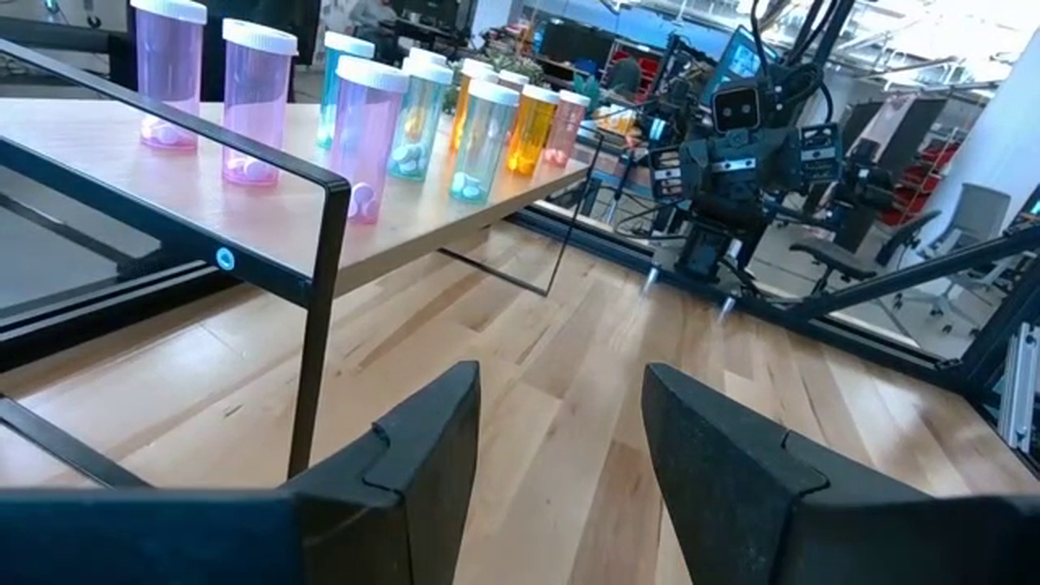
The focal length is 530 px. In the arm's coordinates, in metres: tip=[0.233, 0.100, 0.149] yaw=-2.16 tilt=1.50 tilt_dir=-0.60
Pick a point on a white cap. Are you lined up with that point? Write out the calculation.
White cap: at (251, 34)
Spot straight below the gripper: below the image
Offset right in the image ≈ -0.129 m
Offset up in the image ≈ 0.124 m
Image right, in the arm's axes = (cos(yaw), sin(yaw)) = (cos(-2.16), sin(-2.16)) = (-0.556, -0.831)
Image up, in the arm's axes = (-sin(yaw), cos(yaw)) = (0.831, -0.556)
Move = offset right * image right + offset up * image up = -0.129 * (-0.556, -0.831) + 0.124 * (0.831, -0.556) = (0.175, 0.038) m
Target = tip + move = (0.233, 0.100) + (0.175, 0.038) = (0.408, 0.138) m
Distance to move = sqrt(0.175^2 + 0.038^2) = 0.179 m
Lined up (within 0.02 m)? 0.179 >= 0.02, so no
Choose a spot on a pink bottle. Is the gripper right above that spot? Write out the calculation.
Pink bottle: at (171, 82)
Spot straight below the gripper: below the image
Offset right in the image ≈ -0.170 m
Offset up in the image ≈ 0.147 m
Image right, in the arm's axes = (cos(yaw), sin(yaw)) = (cos(-2.16), sin(-2.16)) = (-0.556, -0.831)
Image up, in the arm's axes = (-sin(yaw), cos(yaw)) = (0.831, -0.556)
Move = offset right * image right + offset up * image up = -0.170 * (-0.556, -0.831) + 0.147 * (0.831, -0.556) = (0.217, 0.060) m
Target = tip + move = (0.233, 0.100) + (0.217, 0.060) = (0.450, 0.160) m
Distance to move = sqrt(0.217^2 + 0.060^2) = 0.225 m
Lined up (within 0.02 m)? 0.225 >= 0.02, so no
